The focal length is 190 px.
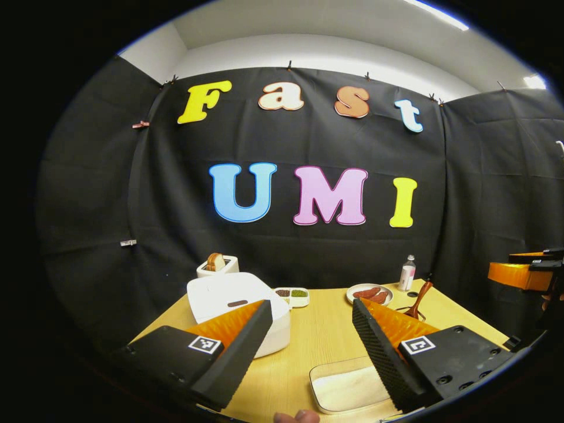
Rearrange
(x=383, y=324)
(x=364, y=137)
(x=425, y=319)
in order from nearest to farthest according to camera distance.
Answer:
(x=383, y=324)
(x=425, y=319)
(x=364, y=137)

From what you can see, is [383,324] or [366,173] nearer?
[383,324]

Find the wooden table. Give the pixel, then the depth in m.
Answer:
[321, 332], 0.460 m

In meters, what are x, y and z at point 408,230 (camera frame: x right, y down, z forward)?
(0.661, 0.110, 0.828)

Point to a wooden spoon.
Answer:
[420,298]

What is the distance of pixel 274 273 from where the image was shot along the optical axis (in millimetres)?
870

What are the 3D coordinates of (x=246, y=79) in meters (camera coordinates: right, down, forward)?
(-0.244, -0.862, 0.816)

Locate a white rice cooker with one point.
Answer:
(238,302)

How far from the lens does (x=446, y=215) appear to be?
760mm

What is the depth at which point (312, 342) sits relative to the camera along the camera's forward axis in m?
0.412

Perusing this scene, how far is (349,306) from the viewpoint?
602mm

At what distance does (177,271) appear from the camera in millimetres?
869

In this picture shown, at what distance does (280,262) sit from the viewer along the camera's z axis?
867 mm

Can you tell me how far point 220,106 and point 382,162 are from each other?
0.919 metres

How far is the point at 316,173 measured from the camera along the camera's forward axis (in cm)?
84.3

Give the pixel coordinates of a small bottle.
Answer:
(407,274)

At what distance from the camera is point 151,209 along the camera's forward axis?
0.843 metres

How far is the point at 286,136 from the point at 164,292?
1191 millimetres

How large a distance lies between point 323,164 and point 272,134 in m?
0.296

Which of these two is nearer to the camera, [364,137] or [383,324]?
[383,324]

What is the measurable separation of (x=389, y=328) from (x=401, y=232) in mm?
929
